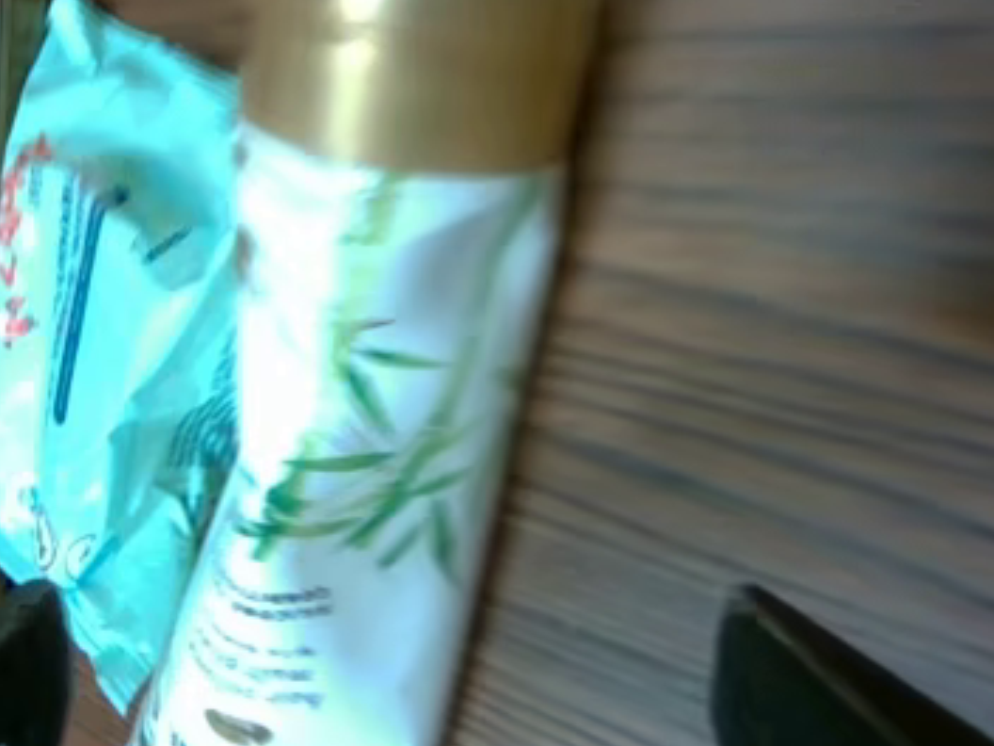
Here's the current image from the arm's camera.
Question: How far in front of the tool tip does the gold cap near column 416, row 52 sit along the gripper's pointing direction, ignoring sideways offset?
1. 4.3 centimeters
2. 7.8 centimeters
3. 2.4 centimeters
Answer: 1. 4.3 centimeters

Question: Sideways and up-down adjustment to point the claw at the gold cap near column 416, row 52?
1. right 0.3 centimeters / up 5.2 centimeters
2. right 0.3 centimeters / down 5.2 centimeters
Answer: 1. right 0.3 centimeters / up 5.2 centimeters

